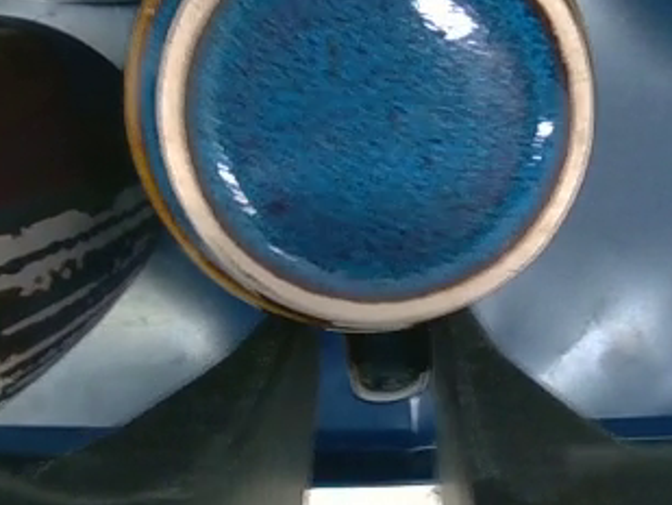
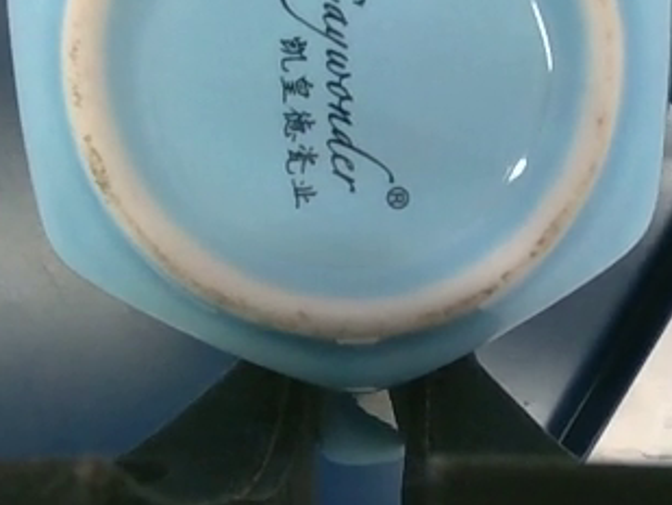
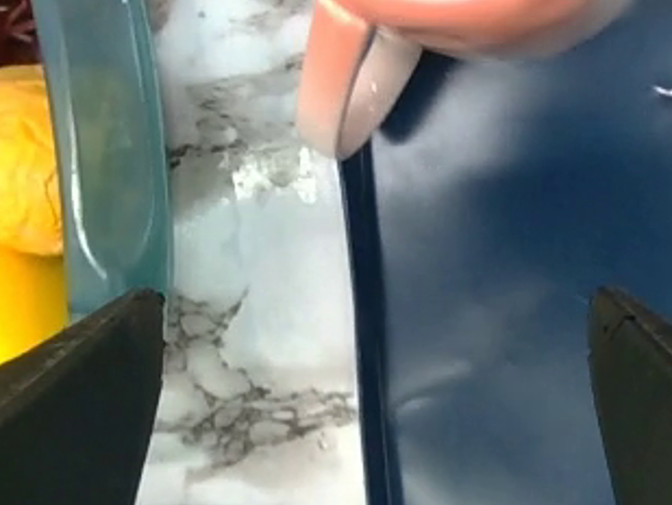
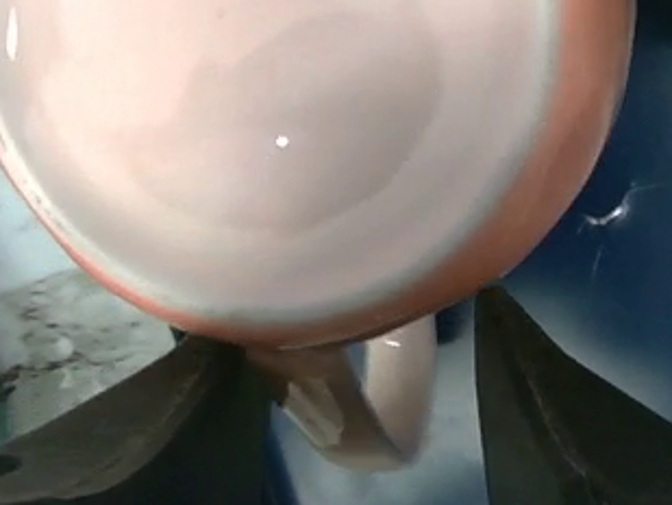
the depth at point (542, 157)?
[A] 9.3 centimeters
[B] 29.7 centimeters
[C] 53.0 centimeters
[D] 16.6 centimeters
[A] 9.3 centimeters
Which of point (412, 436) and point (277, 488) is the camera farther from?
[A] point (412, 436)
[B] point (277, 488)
[B] point (277, 488)
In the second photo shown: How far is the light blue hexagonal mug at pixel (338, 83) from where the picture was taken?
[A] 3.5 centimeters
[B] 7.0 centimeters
[B] 7.0 centimeters
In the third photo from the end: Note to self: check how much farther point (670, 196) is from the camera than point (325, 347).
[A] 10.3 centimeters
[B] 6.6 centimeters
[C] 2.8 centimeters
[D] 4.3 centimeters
[A] 10.3 centimeters
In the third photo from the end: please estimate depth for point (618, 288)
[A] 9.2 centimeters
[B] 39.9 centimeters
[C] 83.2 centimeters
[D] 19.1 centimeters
[D] 19.1 centimeters
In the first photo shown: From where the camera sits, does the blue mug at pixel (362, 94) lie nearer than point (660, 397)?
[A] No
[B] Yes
[B] Yes
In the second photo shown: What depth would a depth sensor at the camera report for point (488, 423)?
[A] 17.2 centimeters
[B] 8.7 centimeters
[B] 8.7 centimeters
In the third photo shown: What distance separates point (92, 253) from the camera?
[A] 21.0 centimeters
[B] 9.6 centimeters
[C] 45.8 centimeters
[A] 21.0 centimeters
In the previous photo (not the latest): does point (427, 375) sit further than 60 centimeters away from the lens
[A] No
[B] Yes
[A] No
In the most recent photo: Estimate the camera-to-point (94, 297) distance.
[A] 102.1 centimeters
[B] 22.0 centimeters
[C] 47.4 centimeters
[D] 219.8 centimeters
[B] 22.0 centimeters
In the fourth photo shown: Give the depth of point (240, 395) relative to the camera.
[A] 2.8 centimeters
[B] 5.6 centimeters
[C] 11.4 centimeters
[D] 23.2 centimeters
[C] 11.4 centimeters
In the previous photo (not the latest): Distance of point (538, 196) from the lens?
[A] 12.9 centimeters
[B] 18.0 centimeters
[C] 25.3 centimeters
[C] 25.3 centimeters
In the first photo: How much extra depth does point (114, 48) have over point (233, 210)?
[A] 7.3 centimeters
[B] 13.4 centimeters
[A] 7.3 centimeters
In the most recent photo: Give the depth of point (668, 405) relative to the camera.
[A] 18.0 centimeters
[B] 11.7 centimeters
[A] 18.0 centimeters
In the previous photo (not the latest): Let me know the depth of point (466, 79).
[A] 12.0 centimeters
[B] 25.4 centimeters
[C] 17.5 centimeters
[B] 25.4 centimeters
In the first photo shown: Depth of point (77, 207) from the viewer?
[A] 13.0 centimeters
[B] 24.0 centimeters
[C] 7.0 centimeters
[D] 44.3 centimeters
[A] 13.0 centimeters
